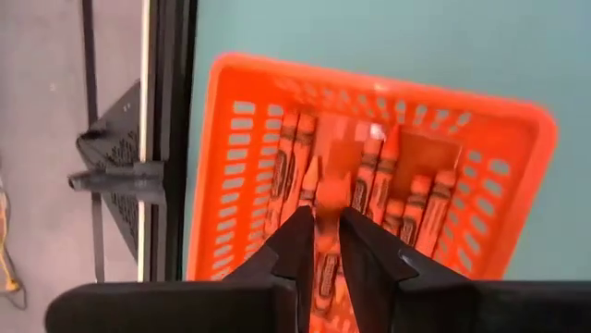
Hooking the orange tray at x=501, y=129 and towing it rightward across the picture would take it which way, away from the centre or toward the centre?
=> away from the centre
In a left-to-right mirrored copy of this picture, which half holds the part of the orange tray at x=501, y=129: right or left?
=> left
